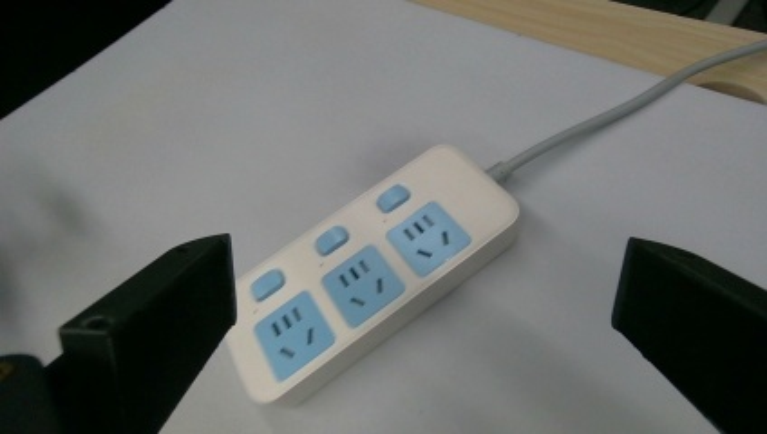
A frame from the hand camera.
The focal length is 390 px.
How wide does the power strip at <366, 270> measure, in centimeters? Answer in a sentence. In reality, the power strip at <366, 270> is 7.2 centimeters wide.
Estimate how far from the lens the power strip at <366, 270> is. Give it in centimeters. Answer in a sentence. The camera is separated from the power strip at <366, 270> by 20.5 centimeters.
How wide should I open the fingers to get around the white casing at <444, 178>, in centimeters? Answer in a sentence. To fit around the white casing at <444, 178>, the fingers should spread 7.2 centimeters.
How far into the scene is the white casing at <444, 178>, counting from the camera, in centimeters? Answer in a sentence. The range from the camera to the white casing at <444, 178> is 22.5 centimeters.
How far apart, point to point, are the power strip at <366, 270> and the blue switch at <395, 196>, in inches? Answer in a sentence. The power strip at <366, 270> and the blue switch at <395, 196> sit about 1.8 inches from each other.
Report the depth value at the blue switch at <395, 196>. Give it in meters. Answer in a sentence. The depth of the blue switch at <395, 196> is 0.225 meters.
